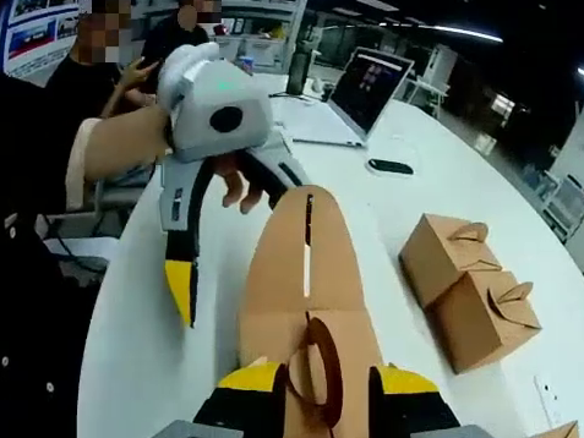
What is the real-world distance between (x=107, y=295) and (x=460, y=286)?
407 millimetres

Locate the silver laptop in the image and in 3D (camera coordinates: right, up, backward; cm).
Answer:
[353, 97], at (17.1, 37.0, -70.1)

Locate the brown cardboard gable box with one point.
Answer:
(298,305)

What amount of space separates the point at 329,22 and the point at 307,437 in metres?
6.420

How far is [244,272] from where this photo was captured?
0.295 metres

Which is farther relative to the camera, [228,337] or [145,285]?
[145,285]

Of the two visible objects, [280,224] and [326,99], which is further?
[326,99]

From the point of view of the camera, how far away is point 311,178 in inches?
18.76

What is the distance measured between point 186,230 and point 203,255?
5.24 inches

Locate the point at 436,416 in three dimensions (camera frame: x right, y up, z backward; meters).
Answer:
(0.041, -0.059, -0.051)

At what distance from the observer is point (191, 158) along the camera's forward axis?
0.624 feet

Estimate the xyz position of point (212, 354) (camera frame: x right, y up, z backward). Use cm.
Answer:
(-8.0, -12.5, -21.4)

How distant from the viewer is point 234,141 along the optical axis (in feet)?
0.612

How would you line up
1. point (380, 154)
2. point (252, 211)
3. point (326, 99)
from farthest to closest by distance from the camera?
1. point (326, 99)
2. point (380, 154)
3. point (252, 211)

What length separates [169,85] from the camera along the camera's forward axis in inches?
6.06

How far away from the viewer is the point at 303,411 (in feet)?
0.380

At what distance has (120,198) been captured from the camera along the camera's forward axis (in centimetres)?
75.1

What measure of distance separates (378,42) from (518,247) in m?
5.876

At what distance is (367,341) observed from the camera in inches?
6.41
